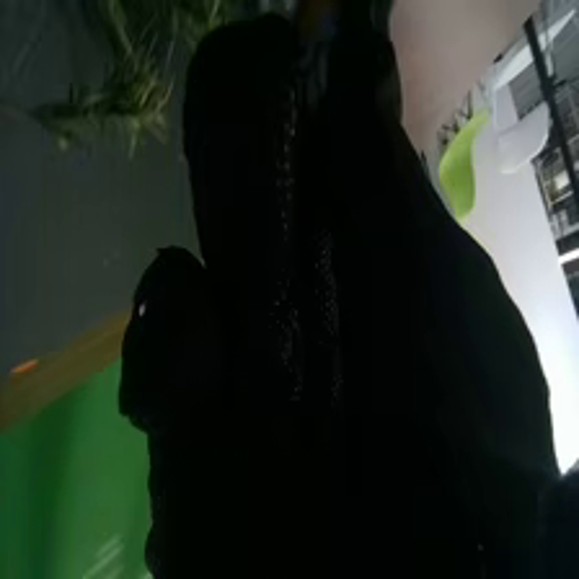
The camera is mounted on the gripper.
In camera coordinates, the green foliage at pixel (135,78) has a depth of 117 mm.
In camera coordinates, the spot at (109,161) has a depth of 149 mm.
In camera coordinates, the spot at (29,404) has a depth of 334 mm.
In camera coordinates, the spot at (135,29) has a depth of 112 mm.
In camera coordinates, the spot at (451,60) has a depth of 290 mm.
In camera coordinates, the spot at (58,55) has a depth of 104 mm.
